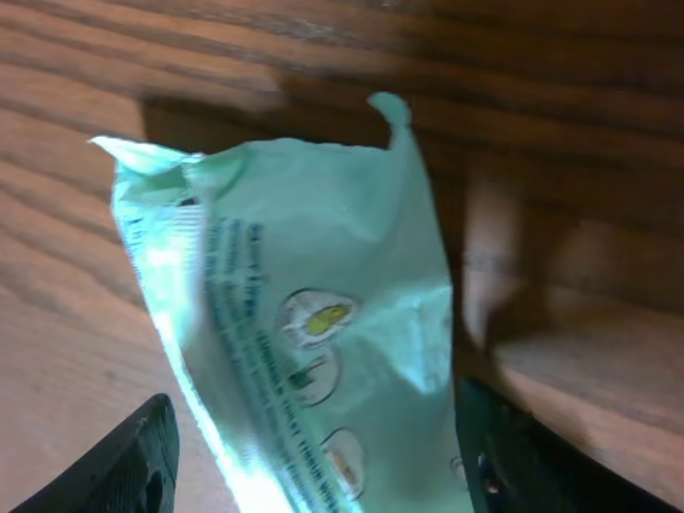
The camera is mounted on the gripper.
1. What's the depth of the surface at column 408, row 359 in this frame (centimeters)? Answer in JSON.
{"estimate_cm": 8.8}
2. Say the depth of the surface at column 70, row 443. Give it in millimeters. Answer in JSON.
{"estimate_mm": 163}
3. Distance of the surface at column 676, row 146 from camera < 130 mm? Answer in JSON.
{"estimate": true}
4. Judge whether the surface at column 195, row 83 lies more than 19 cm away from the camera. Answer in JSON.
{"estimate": false}
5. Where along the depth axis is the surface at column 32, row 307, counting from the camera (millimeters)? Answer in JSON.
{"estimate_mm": 142}
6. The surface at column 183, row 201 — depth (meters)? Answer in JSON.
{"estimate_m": 0.077}
